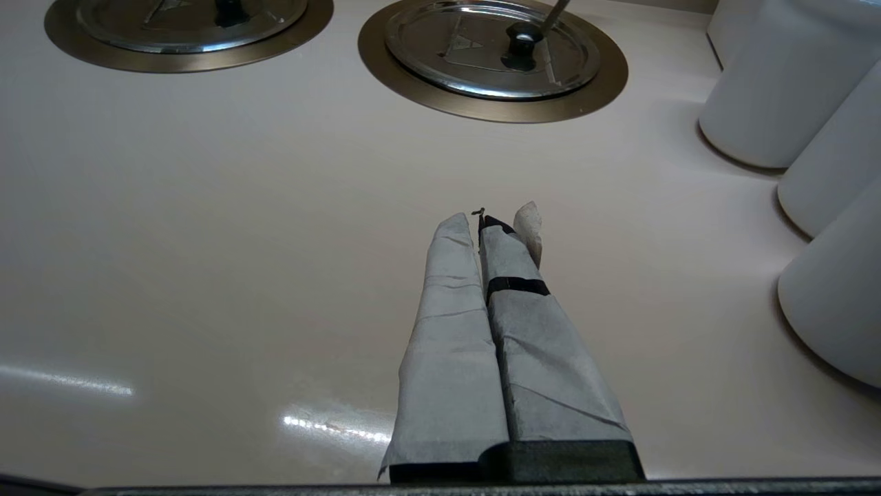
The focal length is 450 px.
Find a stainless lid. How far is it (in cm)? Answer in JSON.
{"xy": [451, 36], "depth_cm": 46.0}
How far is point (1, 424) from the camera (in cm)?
20.8
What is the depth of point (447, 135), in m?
0.370
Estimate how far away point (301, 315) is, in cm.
25.5
